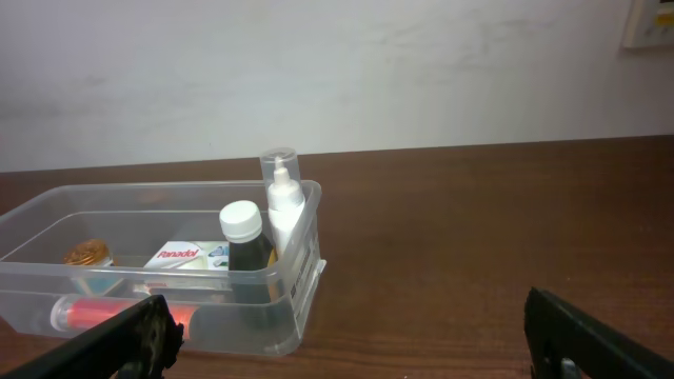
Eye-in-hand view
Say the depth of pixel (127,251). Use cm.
42.4
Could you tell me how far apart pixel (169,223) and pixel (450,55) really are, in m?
0.478
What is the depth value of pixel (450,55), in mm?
542
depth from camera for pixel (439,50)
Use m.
0.541
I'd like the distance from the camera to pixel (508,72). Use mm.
541
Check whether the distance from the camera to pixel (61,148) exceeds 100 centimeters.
no
